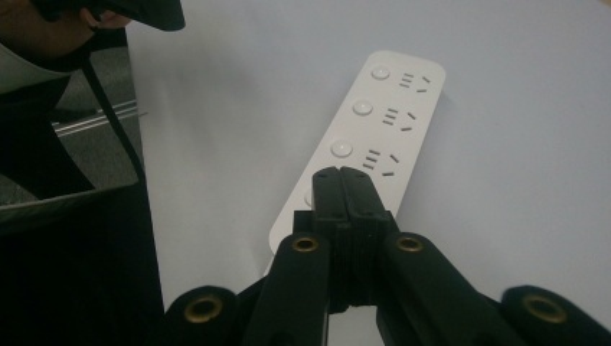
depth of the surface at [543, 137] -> around 260 mm
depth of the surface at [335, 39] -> around 341 mm
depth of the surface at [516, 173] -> around 243 mm
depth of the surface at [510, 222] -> around 223 mm
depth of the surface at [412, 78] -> around 259 mm
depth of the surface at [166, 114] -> around 295 mm
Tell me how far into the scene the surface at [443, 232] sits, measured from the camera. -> around 221 mm
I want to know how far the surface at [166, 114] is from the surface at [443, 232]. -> around 260 mm
